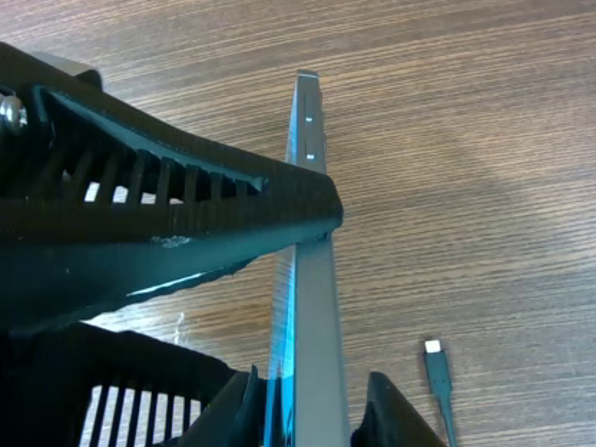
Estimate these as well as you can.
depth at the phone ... 0.09 m
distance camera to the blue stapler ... no blue stapler visible
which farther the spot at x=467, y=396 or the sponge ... no sponge in view
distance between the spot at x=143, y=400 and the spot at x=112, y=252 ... 0.09 m
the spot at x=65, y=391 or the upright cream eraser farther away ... upright cream eraser not found
